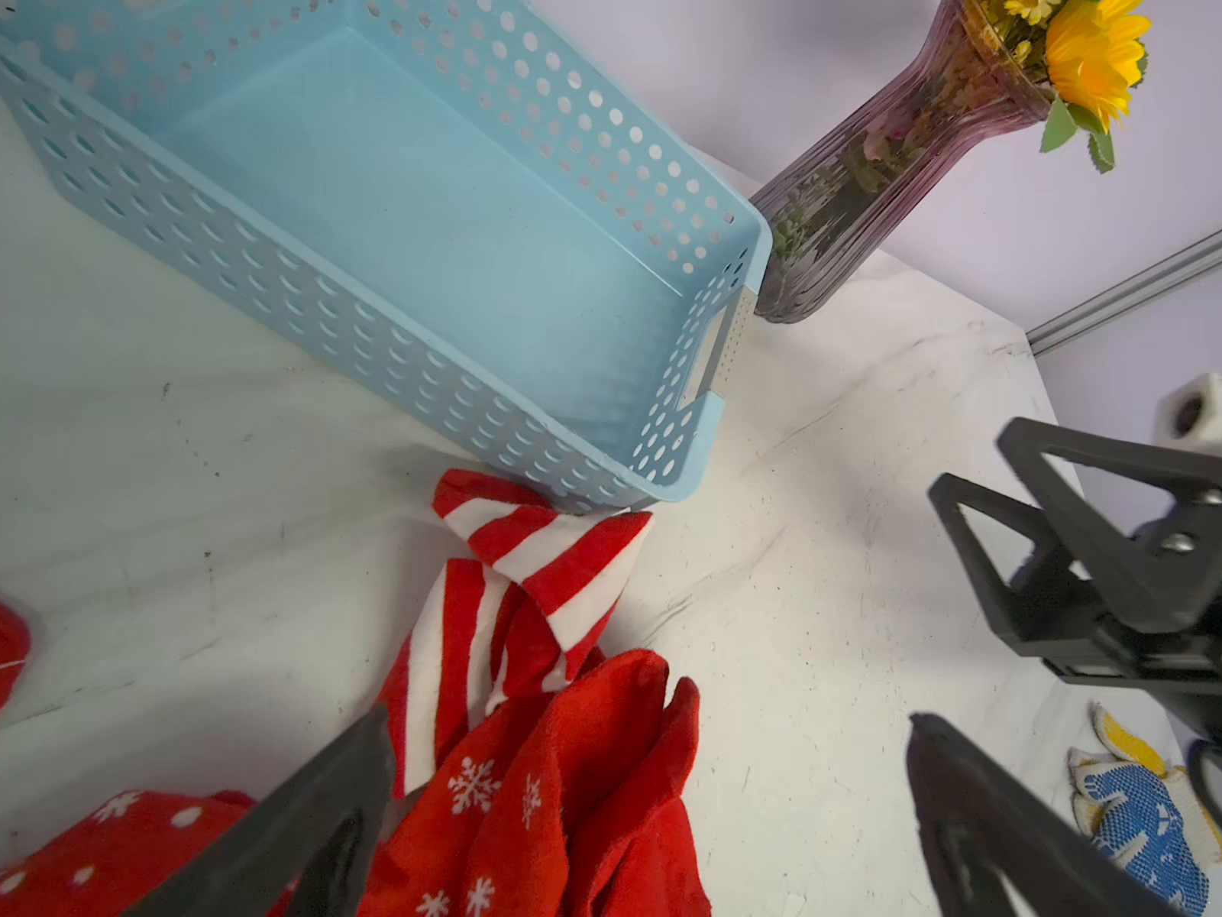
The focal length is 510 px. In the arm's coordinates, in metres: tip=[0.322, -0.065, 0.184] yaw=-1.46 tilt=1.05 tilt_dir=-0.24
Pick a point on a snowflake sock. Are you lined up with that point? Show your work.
Snowflake sock: at (522, 787)
Going straight down, the gripper lands at: (466, 740)
Error right in the image ≈ 0.014 m
Error up in the image ≈ -0.015 m
Image right, in the arm's axes = (cos(yaw), sin(yaw)) = (cos(-1.46), sin(-1.46)) = (0.111, -0.994)
Image up, in the arm's axes = (-sin(yaw), cos(yaw)) = (0.994, 0.111)
Move = error right × image right + error up × image up = 0.014 × (0.111, -0.994) + (-0.015) × (0.994, 0.111) = (-0.013, -0.016) m
Target = tip + move = (0.322, -0.065) + (-0.013, -0.016) = (0.309, -0.081) m
Length of the move = √((-0.013)² + (-0.016)²) = 0.021 m
Lined up (within 0.02 m)? 0.021 ≥ 0.02, so no
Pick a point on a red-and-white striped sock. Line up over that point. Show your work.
Red-and-white striped sock: at (547, 557)
Going straight down, the gripper lands at: (466, 740)
Error right in the image ≈ 0.013 m
Error up in the image ≈ 0.064 m
Image right, in the arm's axes = (cos(yaw), sin(yaw)) = (cos(-1.46), sin(-1.46)) = (0.111, -0.994)
Image up, in the arm's axes = (-sin(yaw), cos(yaw)) = (0.994, 0.111)
Move = error right × image right + error up × image up = 0.013 × (0.111, -0.994) + 0.064 × (0.994, 0.111) = (0.065, -0.006) m
Target = tip + move = (0.322, -0.065) + (0.065, -0.006) = (0.387, -0.071) m
Length of the move = √(0.065² + (-0.006)²) = 0.065 m
Lined up already (within 0.02 m)? 0.065 ≥ 0.02, so no
